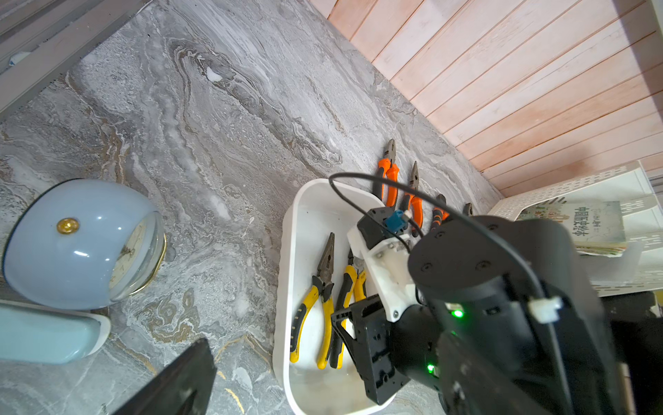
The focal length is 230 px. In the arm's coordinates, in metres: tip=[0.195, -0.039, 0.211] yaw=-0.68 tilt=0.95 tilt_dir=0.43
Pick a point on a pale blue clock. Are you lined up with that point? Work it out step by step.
Pale blue clock: pixel (82, 244)
Spot straight below the gripper: (230, 318)
Offset right in the picture ~ -0.110 m
Offset up in the picture ~ 0.047 m
Picture right, in the arm's axes = (cos(yaw), sin(yaw)) = (cos(-0.68), sin(-0.68)) = (0.778, -0.629)
Picture up, in the arm's axes = (-sin(yaw), cos(yaw)) = (0.629, 0.778)
Move = offset right * picture right + offset up * picture up = -0.110 * (0.778, -0.629) + 0.047 * (0.629, 0.778) = (-0.056, 0.106) m
Goal = tip + move = (0.195, -0.039) + (-0.056, 0.106) = (0.139, 0.067) m
Length of the move = sqrt((-0.056)**2 + 0.106**2) = 0.120 m
Lined up (within 0.02 m)? 0.120 >= 0.02, so no
